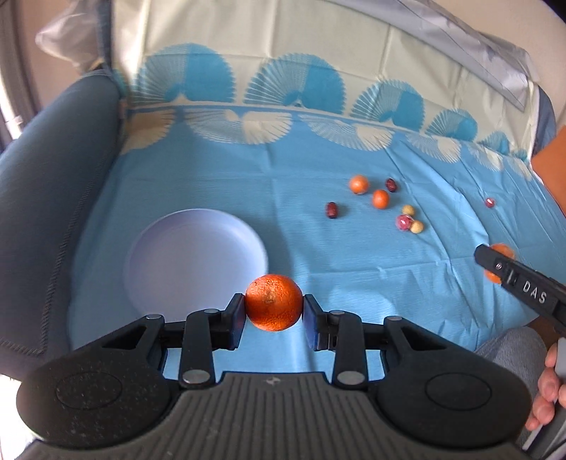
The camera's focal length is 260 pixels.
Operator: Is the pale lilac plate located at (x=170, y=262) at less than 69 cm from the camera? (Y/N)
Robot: Y
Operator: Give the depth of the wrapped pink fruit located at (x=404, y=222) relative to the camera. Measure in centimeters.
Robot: 45.0
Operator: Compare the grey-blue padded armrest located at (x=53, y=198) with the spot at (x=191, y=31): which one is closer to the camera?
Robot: grey-blue padded armrest located at (x=53, y=198)
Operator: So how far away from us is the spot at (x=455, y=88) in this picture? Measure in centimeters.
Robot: 62.6
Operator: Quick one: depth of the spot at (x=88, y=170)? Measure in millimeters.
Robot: 387
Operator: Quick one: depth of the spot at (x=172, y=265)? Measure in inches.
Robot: 14.0
